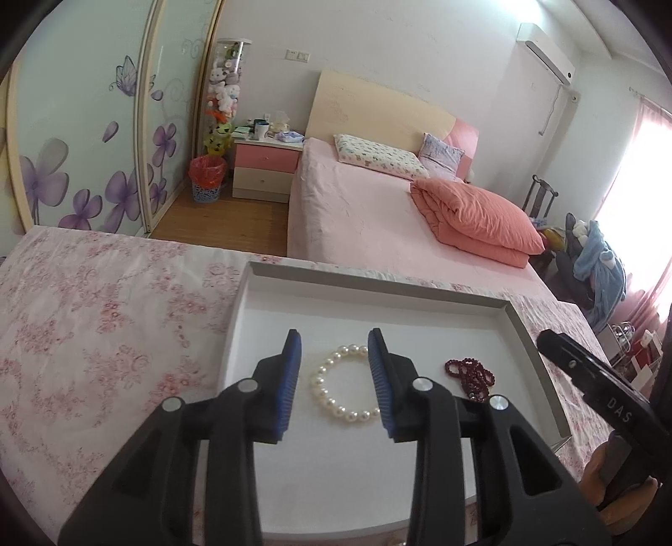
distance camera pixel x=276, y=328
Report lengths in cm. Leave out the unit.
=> 21
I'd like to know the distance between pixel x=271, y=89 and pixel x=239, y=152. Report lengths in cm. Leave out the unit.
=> 58
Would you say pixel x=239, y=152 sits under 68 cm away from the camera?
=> no
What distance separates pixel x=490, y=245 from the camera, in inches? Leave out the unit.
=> 42
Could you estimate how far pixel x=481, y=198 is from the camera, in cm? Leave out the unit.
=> 109
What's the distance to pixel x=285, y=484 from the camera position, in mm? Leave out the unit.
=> 121
